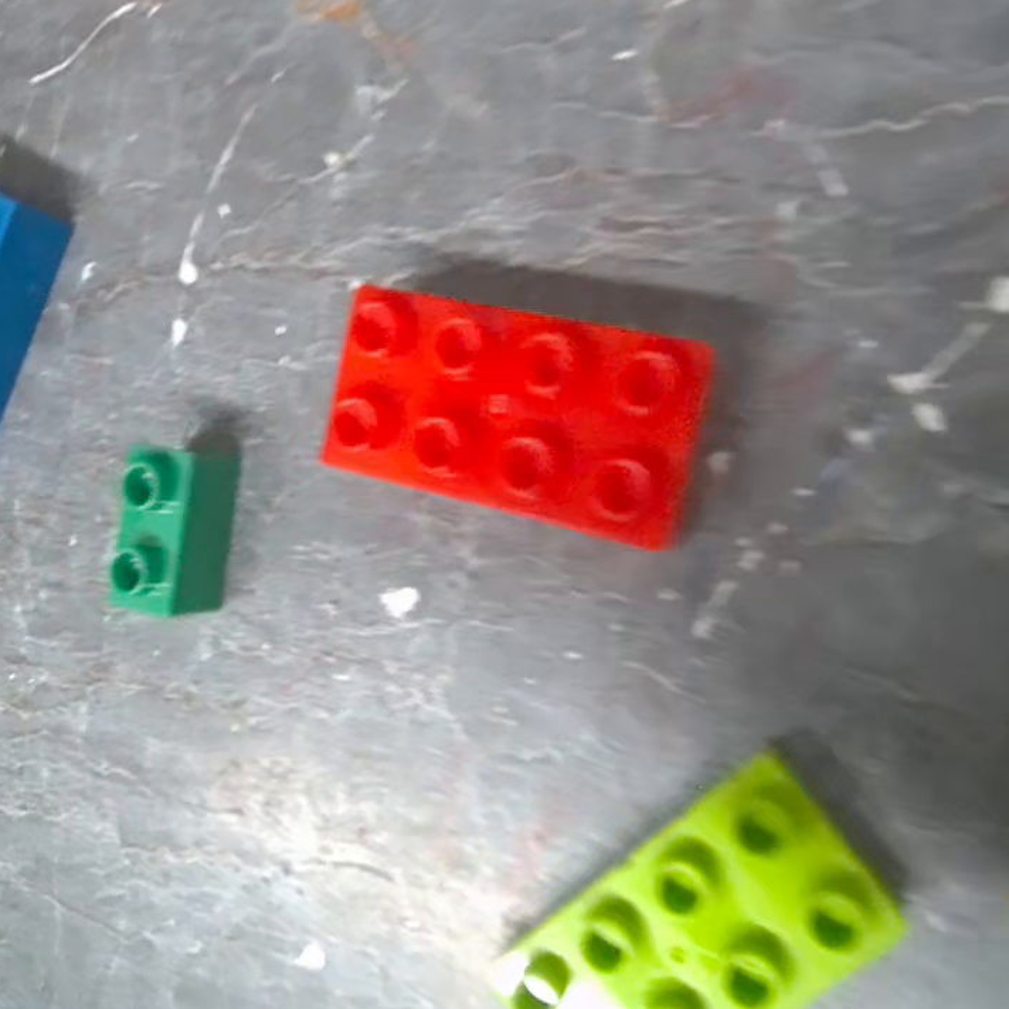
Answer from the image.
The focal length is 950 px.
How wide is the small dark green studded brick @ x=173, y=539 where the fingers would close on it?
About 2.1 cm.
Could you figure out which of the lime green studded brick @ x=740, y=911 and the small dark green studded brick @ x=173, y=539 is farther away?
The small dark green studded brick.
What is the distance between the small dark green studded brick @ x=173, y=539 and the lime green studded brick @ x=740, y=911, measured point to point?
About 11.8 cm.
